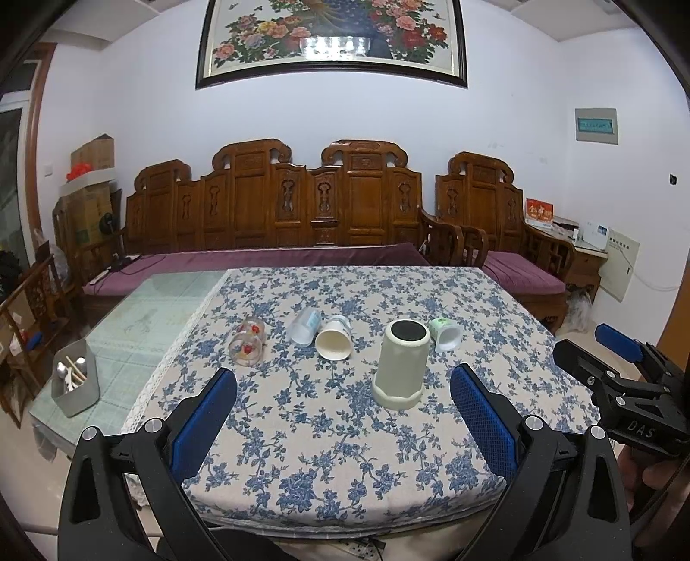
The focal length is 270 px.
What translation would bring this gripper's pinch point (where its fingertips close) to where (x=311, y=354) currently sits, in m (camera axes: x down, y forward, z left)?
(0.091, 0.404, 0.068)

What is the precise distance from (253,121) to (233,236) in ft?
2.495

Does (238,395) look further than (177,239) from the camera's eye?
No

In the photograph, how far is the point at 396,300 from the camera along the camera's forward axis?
744mm

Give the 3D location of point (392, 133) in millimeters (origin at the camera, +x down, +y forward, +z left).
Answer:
(-991, 1420, -298)

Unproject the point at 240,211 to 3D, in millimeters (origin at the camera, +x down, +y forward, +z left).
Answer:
(-510, 1513, 652)

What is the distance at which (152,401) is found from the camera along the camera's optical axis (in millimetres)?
370

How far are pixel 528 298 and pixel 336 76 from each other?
1.694 meters

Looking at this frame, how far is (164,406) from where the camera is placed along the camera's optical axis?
1.196 feet

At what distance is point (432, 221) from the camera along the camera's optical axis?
1312 millimetres

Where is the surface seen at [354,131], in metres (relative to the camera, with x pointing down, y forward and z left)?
(-0.991, 1.414, -0.059)

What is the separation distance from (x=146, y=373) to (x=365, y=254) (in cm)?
118.0

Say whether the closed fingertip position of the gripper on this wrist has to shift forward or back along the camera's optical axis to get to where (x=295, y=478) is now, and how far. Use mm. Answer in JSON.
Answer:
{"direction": "forward", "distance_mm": 161}

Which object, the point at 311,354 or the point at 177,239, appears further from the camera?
the point at 177,239

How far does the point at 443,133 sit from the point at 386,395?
5.477 feet

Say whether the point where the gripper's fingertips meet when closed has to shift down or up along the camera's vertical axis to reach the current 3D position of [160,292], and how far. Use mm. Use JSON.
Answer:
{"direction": "up", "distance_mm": 38}

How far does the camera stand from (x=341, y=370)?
0.494m

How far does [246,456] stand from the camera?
31.5cm

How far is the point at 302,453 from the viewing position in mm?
330

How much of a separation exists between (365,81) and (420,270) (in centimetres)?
129.0

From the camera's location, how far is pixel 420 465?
1.015 feet

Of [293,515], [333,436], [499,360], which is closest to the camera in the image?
[293,515]

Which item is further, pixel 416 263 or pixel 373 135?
pixel 373 135

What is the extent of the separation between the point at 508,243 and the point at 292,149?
1574mm

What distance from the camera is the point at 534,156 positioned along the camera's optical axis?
1.409 m

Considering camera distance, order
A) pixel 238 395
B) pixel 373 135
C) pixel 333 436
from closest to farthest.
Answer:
1. pixel 333 436
2. pixel 238 395
3. pixel 373 135

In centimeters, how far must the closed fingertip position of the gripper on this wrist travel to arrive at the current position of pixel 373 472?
27.7
